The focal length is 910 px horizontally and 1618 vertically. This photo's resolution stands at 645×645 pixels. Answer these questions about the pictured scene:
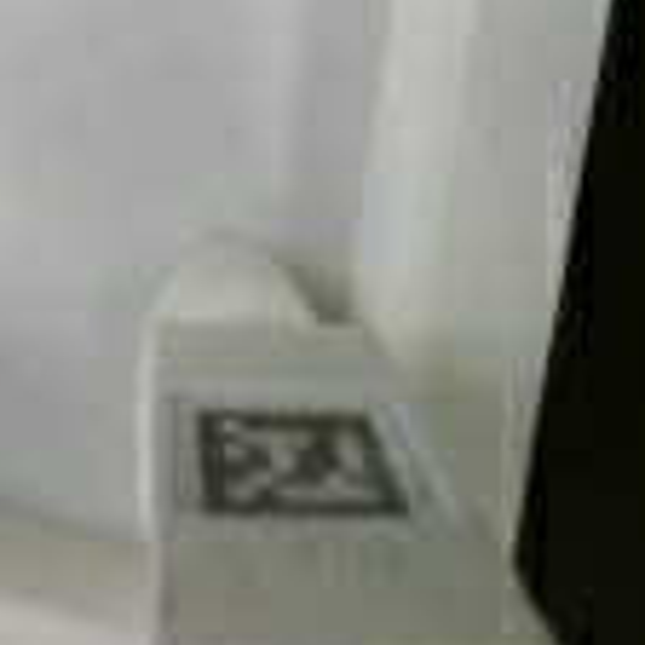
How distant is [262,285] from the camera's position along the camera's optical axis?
0.159 meters

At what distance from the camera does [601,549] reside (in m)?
0.185

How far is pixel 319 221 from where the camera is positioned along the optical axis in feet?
0.537

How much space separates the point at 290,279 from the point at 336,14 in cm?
2.8

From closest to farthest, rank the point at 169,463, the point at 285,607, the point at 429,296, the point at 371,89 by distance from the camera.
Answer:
the point at 285,607 < the point at 169,463 < the point at 429,296 < the point at 371,89

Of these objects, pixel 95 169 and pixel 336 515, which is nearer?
pixel 336 515

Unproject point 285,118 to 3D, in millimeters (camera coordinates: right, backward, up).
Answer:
(-7, -161, 20)

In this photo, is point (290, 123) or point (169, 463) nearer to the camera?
point (169, 463)

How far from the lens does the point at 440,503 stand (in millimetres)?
92

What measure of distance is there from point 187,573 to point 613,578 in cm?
13.0

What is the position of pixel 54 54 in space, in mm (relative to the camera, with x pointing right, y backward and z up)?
(-45, -152, 25)

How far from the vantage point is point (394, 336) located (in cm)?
14.3

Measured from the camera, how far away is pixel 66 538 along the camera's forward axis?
156mm

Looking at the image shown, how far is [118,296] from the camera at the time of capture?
15.8cm

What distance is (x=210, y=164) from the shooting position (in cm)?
15.9

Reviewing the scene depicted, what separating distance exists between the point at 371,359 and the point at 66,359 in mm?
60

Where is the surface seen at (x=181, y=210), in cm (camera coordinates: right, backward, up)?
(-2.5, -15.9, 1.1)

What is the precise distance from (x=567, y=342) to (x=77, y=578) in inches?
3.75

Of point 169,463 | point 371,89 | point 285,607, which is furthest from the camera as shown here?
point 371,89

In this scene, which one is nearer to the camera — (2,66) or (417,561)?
(417,561)

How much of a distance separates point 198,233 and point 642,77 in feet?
0.280

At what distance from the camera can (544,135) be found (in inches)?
5.68
